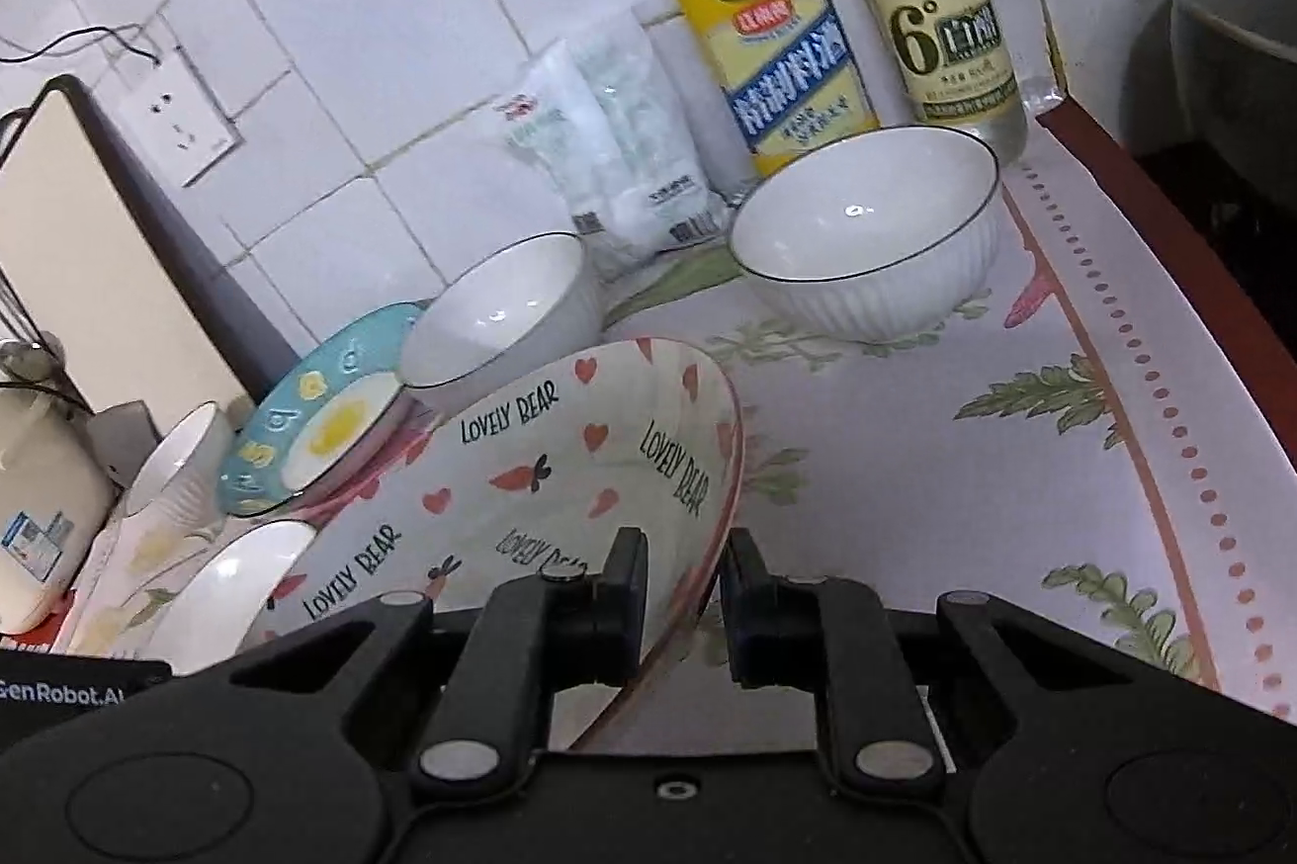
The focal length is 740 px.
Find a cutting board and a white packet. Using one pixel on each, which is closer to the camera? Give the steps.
Cutting board: pixel (56, 221), depth ≈ 47.6 cm
White packet: pixel (595, 110), depth ≈ 40.1 cm
Compare the depths: 40.1 < 47.6
Closer: white packet
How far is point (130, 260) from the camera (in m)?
0.49
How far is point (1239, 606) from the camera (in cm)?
15.9
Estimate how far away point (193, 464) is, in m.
0.45
